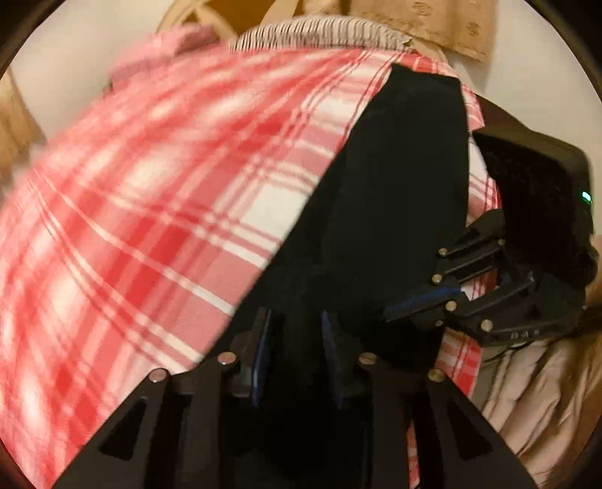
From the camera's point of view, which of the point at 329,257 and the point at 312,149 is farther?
the point at 312,149

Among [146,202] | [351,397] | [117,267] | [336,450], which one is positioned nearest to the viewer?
[351,397]

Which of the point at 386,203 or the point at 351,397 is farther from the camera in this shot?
the point at 386,203

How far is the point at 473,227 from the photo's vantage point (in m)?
0.133

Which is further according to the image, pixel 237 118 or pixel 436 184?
pixel 237 118

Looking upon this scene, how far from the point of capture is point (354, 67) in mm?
295

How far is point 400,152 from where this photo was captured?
0.606 feet

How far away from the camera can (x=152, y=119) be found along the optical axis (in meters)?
0.286

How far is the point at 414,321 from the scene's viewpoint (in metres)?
0.121

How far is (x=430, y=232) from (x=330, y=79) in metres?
0.277

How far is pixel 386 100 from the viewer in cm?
21.4

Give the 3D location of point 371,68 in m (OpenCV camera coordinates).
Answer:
(0.139, -0.339, 0.292)

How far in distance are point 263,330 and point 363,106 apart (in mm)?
260

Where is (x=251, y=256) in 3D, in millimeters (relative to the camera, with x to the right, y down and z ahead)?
(-28, 0, 154)

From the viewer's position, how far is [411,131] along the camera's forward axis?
0.191 meters

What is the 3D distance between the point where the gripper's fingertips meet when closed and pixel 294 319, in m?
0.004

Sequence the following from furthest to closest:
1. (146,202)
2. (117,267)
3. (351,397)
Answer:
(146,202), (117,267), (351,397)

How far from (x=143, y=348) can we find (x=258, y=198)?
0.466 feet

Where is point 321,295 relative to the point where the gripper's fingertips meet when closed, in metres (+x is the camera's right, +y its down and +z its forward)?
(0.017, -0.013, 0.002)

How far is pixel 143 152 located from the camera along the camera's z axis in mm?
234

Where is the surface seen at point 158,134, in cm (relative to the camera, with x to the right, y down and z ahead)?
(-19.2, -17.4, 25.2)

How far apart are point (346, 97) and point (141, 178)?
0.863 ft

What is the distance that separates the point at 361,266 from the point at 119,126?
496mm

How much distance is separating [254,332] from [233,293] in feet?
0.154

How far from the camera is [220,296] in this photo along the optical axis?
0.141m

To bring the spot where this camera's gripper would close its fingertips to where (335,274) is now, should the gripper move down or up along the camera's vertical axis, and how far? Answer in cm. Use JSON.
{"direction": "up", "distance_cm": 2.4}

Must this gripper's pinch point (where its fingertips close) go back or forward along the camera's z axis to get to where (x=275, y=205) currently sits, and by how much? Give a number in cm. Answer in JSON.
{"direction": "forward", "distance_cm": 4.3}
